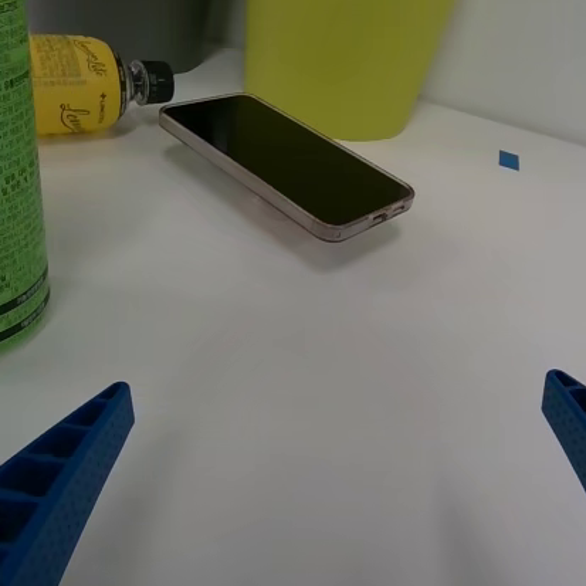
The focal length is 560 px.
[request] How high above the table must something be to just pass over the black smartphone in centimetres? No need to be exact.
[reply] It reaches 4cm.
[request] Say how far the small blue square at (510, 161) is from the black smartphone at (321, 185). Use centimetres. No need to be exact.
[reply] That's roughly 26cm.
